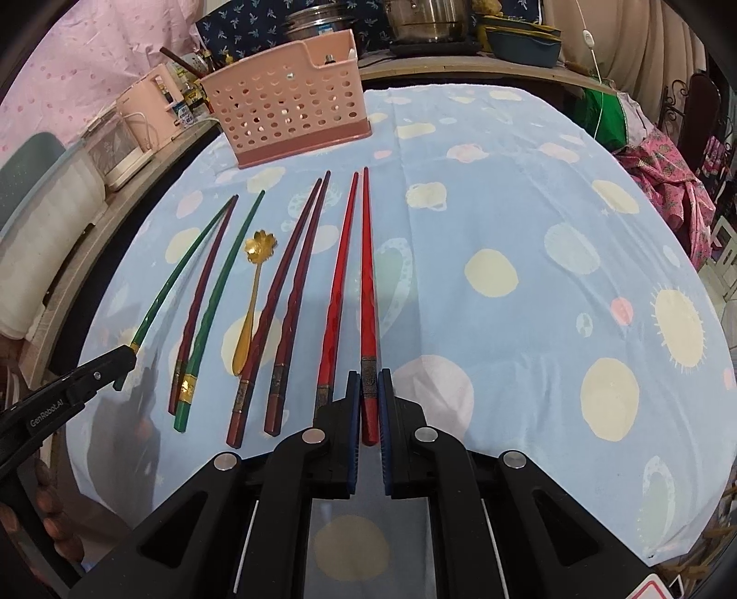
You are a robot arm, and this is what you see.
Can you see whether the surface at [152, 184] or the surface at [301, 171] is farther from the camera?
A) the surface at [152, 184] B) the surface at [301, 171]
=> A) the surface at [152, 184]
Who's closer to the camera, the surface at [368, 168] or the surface at [612, 335]?
A) the surface at [612, 335] B) the surface at [368, 168]
=> A) the surface at [612, 335]
So which is further, the surface at [348, 367] or the surface at [521, 454]?
A) the surface at [521, 454] B) the surface at [348, 367]
=> B) the surface at [348, 367]
What's the 3D distance the surface at [152, 184] to the surface at [612, 335]?
A) 0.674 metres B) 0.964 metres
=> A) 0.674 metres
From this vantage point, how far off is the surface at [367, 301]?
A) 0.094 metres B) 0.160 metres
=> B) 0.160 metres
